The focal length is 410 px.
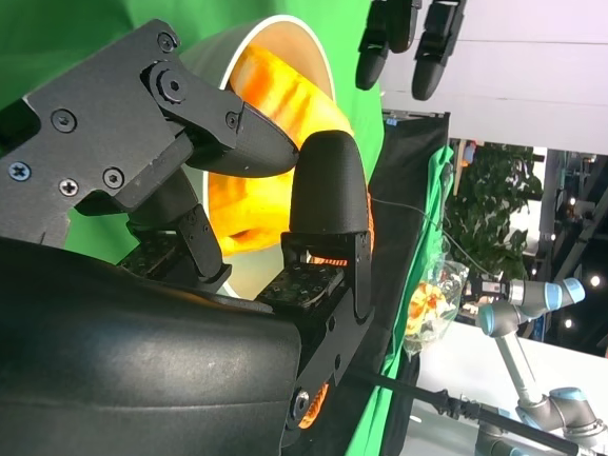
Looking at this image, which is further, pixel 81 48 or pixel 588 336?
pixel 588 336

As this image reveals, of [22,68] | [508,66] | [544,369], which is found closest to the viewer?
[22,68]

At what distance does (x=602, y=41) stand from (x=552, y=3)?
339 millimetres

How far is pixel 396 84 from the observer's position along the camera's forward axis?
9.435 feet

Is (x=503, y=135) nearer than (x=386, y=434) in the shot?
No

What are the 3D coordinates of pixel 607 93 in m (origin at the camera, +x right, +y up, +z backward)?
(1.723, 0.766, -2.310)

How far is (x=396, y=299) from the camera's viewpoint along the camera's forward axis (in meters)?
1.019

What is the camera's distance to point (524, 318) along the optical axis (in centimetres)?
135.3

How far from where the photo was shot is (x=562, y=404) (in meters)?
1.490

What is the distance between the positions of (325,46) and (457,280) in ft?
2.535

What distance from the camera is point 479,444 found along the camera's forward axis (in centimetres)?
135.2

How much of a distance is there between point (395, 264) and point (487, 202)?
12.756 feet

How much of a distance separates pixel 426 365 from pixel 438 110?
1.829 m

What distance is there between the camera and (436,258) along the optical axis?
1135 mm

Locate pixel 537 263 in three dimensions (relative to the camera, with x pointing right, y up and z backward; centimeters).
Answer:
(302.7, -46.5, -525.6)

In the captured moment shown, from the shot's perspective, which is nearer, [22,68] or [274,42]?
[22,68]

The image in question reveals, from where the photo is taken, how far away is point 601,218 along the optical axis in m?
5.115

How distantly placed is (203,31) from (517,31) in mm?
2430

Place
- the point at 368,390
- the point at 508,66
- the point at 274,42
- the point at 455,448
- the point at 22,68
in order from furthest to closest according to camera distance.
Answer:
the point at 508,66
the point at 455,448
the point at 368,390
the point at 274,42
the point at 22,68

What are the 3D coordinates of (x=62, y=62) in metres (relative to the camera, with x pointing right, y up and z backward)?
(-0.132, 0.091, -0.224)

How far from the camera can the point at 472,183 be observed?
452.0cm

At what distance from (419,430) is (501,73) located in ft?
6.800

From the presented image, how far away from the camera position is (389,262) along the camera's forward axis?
3.496ft
